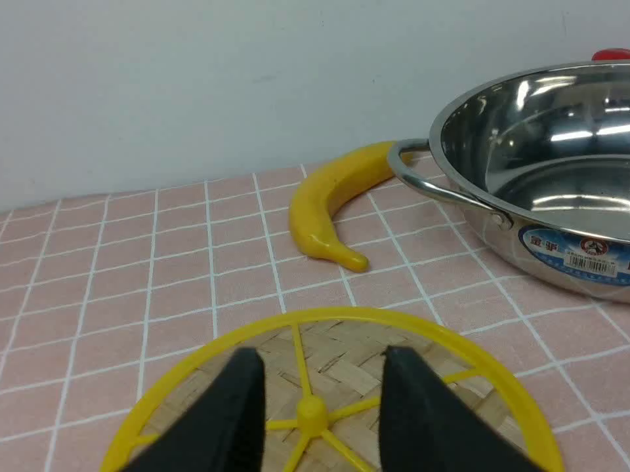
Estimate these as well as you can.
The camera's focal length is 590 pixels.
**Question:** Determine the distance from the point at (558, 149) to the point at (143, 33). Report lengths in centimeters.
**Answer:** ~34.0 cm.

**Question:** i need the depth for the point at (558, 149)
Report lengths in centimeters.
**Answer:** ~48.3 cm.

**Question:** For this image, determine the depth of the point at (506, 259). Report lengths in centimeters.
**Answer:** ~36.7 cm.

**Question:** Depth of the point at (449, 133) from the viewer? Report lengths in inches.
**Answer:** ~16.3 in.

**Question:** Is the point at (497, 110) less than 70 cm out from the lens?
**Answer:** Yes.

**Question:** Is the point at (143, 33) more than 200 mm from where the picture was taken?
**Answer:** Yes.

